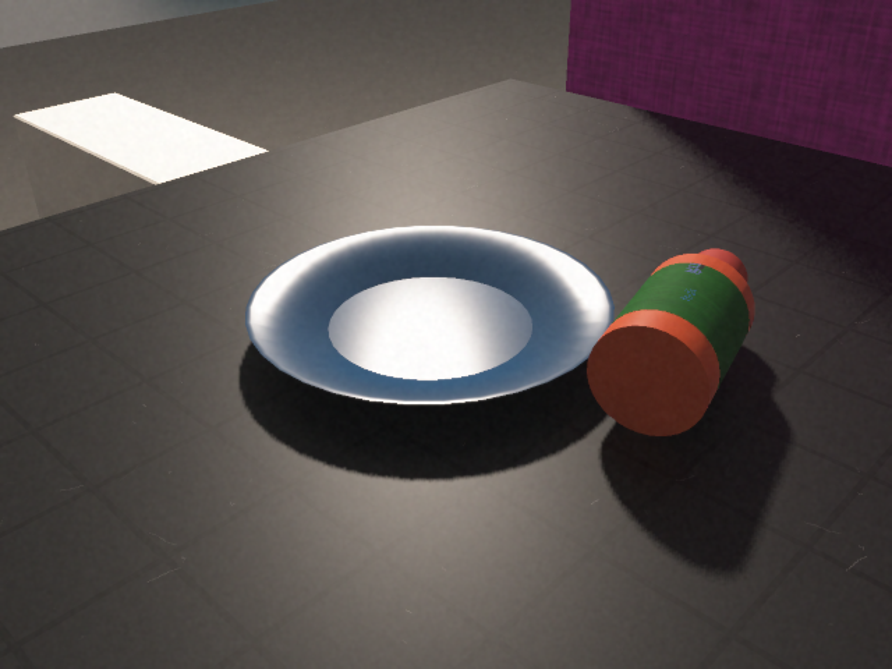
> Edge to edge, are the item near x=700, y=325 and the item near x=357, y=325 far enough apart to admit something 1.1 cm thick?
No.
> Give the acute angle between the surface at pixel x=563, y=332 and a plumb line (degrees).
70
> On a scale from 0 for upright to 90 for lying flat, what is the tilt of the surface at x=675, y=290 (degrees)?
85
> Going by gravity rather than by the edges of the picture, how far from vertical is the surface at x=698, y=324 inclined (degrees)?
58
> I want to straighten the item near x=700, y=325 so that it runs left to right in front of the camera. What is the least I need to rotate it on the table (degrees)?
60
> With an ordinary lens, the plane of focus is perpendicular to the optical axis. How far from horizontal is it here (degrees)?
59
